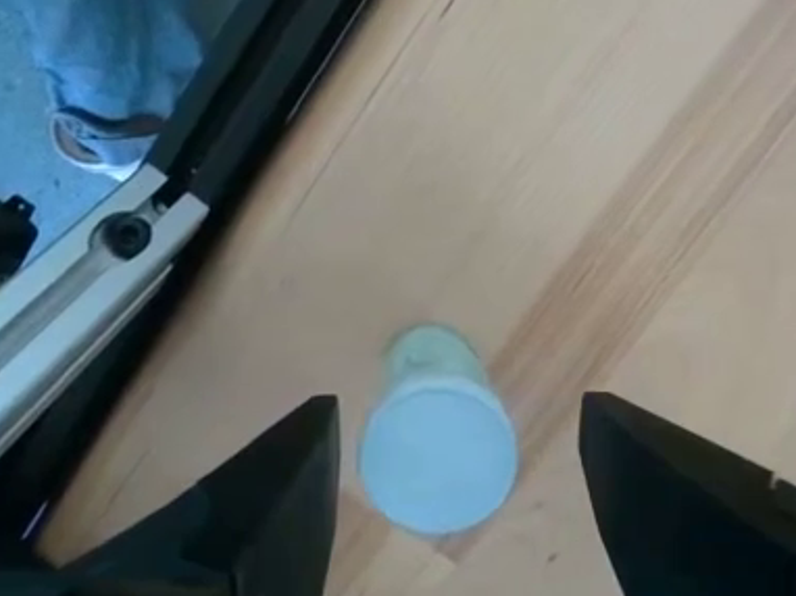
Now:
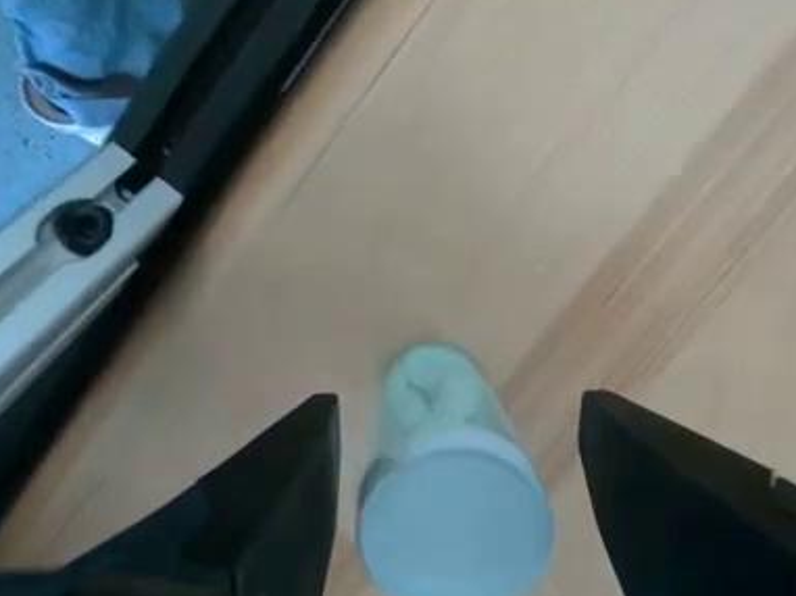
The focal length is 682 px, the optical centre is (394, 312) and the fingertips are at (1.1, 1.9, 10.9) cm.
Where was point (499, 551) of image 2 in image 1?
[474, 474]
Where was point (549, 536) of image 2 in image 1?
[514, 461]
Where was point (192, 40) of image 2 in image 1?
[215, 72]
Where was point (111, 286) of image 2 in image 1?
[150, 285]
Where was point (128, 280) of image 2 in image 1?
[165, 279]
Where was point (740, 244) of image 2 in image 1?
[691, 232]
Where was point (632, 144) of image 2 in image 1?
[590, 148]
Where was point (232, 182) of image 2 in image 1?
[250, 194]
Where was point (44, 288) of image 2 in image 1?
[92, 290]
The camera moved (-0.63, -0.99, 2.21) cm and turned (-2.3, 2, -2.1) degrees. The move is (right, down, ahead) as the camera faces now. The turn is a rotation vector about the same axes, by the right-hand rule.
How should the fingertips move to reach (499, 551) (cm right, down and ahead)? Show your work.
Match in image 1: (474, 474)
Lens distortion: small
Without the rotation = (474, 474) rotated by (2.3, -2, 2.1) degrees = (444, 447)
Parallax in y = 447 - 551 = -104 px
Pixels from centre = 447 - 312 = 135 px
Depth = (focal length · move down - pixels from centre · move ahead) / parallax = (682 · (-0.99) - 135 · 2.21) / (-104) = (-675.18 - 298.35) / (-104) = -973.53 / (-104) = 9.4 cm
Right of the camera = (x - centre x) · depth / focal length = (499 - 394) · 9.4 / 682 = 1.4 cm
Down from the camera = (y - centre y) · depth / focal length = (551 - 312) · 9.4 / 682 = 3.3 cm
From the fingertips = (right, down, depth) - fingertips = (1.4, 3.3, 9.4) - (1.1, 1.9, 10.9) = (0.3, 1.4, -1.5) cm
Between the fingers? yes
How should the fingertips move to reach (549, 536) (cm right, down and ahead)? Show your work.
Match in image 1: (514, 461)
Lens distortion: small
Without the rotation = (514, 461) rotated by (2.3, -2, 2.1) degrees = (484, 436)
Parallax in y = 436 - 536 = -100 px
Pixels from centre = 436 - 312 = 124 px
Depth = (focal length · move down - pixels from centre · move ahead) / parallax = (682 · (-0.99) - 124 · 2.21) / (-100) = (-675.18 - 274.04) / (-100) = -949.22 / (-100) = 9.5 cm
Right of the camera = (x - centre x) · depth / focal length = (549 - 394) · 9.5 / 682 = 2.2 cm
Down from the camera = (y - centre y) · depth / focal length = (536 - 312) · 9.5 / 682 = 3.1 cm
From the fingertips = (right, down, depth) - fingertips = (2.2, 3.1, 9.5) - (1.1, 1.9, 10.9) = (1.1, 1.2, -1.4) cm
Between the fingers? yes
